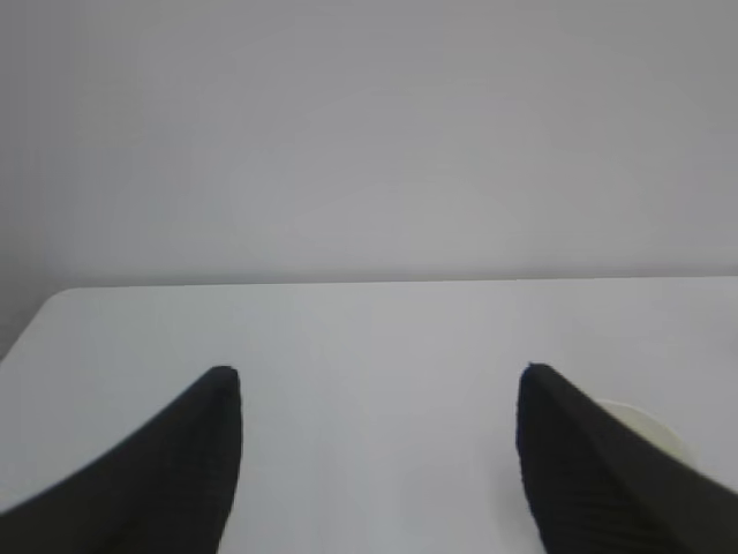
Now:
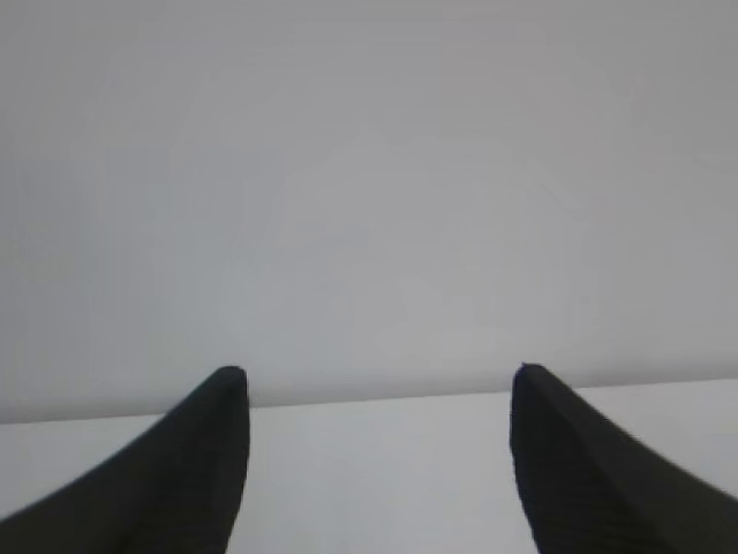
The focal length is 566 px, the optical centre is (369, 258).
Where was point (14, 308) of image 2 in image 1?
[99, 181]
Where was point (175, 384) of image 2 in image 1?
[214, 249]
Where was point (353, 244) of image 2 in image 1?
[352, 144]
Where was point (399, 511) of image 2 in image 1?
[376, 330]
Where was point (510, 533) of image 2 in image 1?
[451, 343]
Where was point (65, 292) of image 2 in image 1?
[138, 170]
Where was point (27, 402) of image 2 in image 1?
[101, 258]
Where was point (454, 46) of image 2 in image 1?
out of view
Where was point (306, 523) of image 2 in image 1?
[311, 334]
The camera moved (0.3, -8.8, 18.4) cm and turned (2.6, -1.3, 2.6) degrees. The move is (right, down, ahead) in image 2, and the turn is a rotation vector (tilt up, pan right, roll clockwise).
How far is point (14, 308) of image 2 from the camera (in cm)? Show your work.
In image 1: (99, 181)
Lens distortion: small
Corrected for the turn = (99, 181) rotated by (-2.6, 1.3, -2.6) degrees = (113, 220)
Disparity in x = 113 - 14 = 99 px
Pixels from centre = 113 - 369 = -256 px
Depth = (focal length × move right - pixels from centre × move ahead) / disparity = (566 × 0.3 - (-256) × 18.4) / 99 = (169.8 - (-4710.4)) / 99 = 4880.2 / 99 = 49.3 cm
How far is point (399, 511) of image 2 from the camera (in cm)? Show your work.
In image 1: (376, 330)
Lens distortion: small
Corrected for the turn = (376, 330) rotated by (-2.6, 1.3, -2.6) degrees = (393, 356)
Disparity in y = 356 - 511 = -155 px
Pixels from centre = 356 - 258 = 98 px
Depth = (focal length × move down - pixels from centre × move ahead) / disparity = (566 × (-8.8) - 98 × 18.4) / (-155) = (-4980.8 - 1803.2) / (-155) = -6784 / (-155) = 43.8 cm
